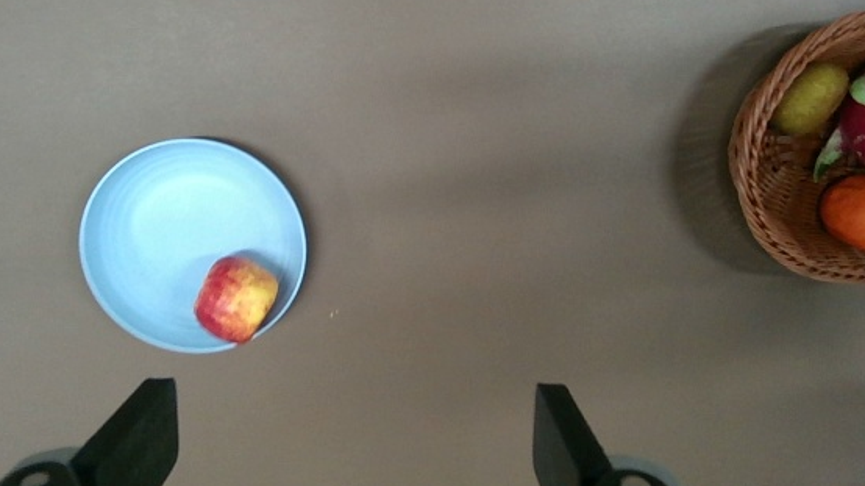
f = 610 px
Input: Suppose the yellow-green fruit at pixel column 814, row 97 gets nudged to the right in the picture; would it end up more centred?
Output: No.
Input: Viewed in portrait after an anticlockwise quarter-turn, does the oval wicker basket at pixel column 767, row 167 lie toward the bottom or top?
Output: Top.
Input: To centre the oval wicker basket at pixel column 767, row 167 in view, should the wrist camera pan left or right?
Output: Right.
